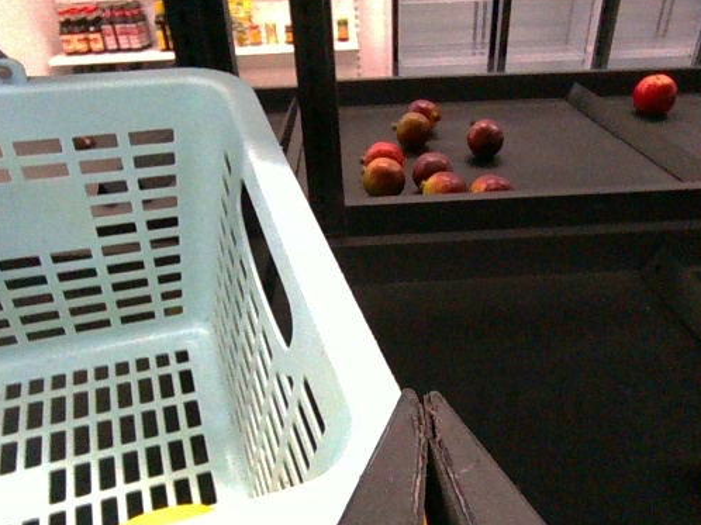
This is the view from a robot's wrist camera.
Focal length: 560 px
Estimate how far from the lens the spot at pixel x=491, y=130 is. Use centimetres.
117.4 cm
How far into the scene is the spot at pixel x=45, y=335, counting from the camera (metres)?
0.394 m
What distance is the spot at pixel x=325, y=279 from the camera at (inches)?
8.4 in
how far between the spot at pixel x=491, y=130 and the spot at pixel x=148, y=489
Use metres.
1.022 m
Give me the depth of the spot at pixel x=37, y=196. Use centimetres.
33.5 cm
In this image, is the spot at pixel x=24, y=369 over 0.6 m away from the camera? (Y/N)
N
